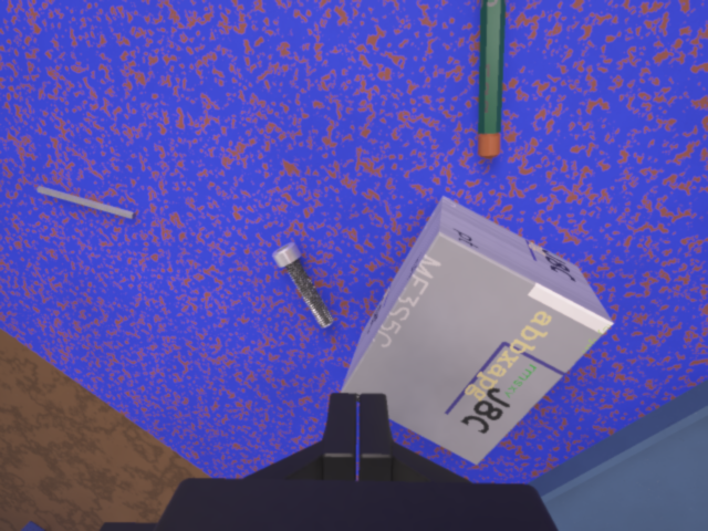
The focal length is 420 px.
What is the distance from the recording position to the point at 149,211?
21.4cm

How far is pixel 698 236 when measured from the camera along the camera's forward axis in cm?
16.3

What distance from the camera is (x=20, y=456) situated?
156.6cm

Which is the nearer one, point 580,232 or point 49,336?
point 580,232

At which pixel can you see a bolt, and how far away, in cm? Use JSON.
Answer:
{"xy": [302, 282], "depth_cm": 20.1}

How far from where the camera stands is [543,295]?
13.6 cm

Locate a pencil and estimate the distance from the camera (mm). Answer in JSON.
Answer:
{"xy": [490, 76], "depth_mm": 149}

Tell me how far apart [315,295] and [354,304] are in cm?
2.0

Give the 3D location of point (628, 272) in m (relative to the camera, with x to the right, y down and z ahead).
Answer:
(0.115, 0.003, 0.174)

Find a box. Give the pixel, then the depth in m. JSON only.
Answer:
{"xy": [474, 332], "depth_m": 0.147}

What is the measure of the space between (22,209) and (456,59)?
239 mm

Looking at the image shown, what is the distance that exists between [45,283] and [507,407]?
10.39 inches

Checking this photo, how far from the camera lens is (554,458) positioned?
0.726 ft

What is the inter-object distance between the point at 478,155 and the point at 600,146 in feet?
0.146

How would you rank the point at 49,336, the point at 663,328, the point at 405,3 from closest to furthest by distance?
1. the point at 405,3
2. the point at 663,328
3. the point at 49,336

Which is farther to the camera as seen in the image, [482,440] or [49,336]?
[49,336]

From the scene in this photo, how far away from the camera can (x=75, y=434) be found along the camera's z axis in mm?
1430

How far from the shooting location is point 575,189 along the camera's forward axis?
0.166m

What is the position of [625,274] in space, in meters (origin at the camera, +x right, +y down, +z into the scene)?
(0.114, 0.004, 0.175)

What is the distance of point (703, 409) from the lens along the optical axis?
17.9 centimetres
